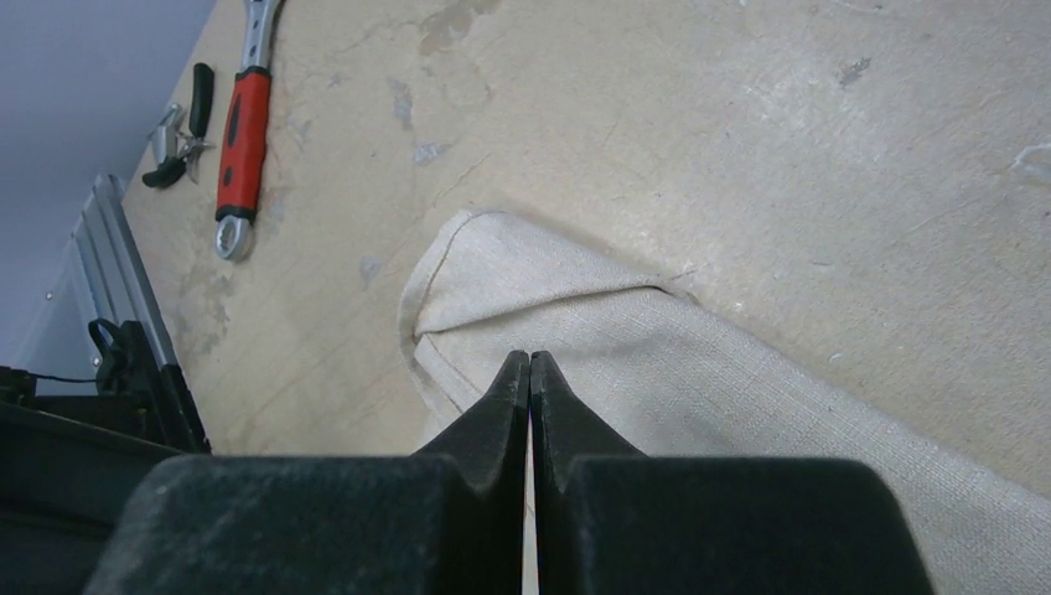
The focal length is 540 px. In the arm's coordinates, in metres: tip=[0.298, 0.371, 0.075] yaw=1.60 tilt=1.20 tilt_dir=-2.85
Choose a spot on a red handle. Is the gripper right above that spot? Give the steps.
Red handle: pixel (242, 158)
Where the gripper would land: (612, 375)
Gap right in the picture: about -0.260 m
Gap up in the picture: about 0.159 m
Picture right, in the arm's axes = (cos(yaw), sin(yaw)) = (cos(1.60), sin(1.60)) = (-0.029, 1.000)
Picture up, in the arm's axes = (-sin(yaw), cos(yaw)) = (-1.000, -0.029)
Move = gap right * picture right + gap up * picture up = -0.260 * (-0.029, 1.000) + 0.159 * (-1.000, -0.029) = (-0.151, -0.265) m
New position = tip + move = (0.298, 0.371) + (-0.151, -0.265) = (0.147, 0.106) m
Length of the move = sqrt((-0.151)^2 + (-0.265)^2) = 0.305 m
Lined up (within 0.02 m)? 0.305 >= 0.02, so no
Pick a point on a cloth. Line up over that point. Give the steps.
Cloth: pixel (690, 387)
Where the gripper would land: (612, 375)
Gap right in the picture: about 0.028 m
Gap up in the picture: about -0.005 m
Picture right, in the arm's axes = (cos(yaw), sin(yaw)) = (cos(1.60), sin(1.60)) = (-0.029, 1.000)
Picture up, in the arm's axes = (-sin(yaw), cos(yaw)) = (-1.000, -0.029)
Move = gap right * picture right + gap up * picture up = 0.028 * (-0.029, 1.000) + (-0.005) * (-1.000, -0.029) = (0.004, 0.028) m
New position = tip + move = (0.298, 0.371) + (0.004, 0.028) = (0.302, 0.399) m
Length of the move = sqrt(0.004^2 + 0.028^2) = 0.028 m
Lined up before moving (within 0.02 m)? 0.028 >= 0.02, so no
